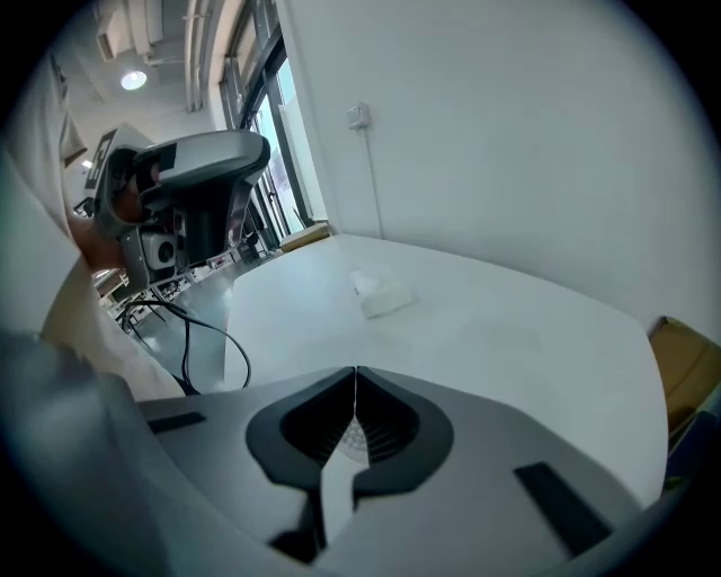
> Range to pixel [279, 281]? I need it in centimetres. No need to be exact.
54 centimetres
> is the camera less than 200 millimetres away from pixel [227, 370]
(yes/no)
no
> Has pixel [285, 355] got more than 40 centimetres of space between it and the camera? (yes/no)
no
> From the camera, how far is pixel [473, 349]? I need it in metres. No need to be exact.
0.20 metres
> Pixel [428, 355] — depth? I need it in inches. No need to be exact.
8 inches
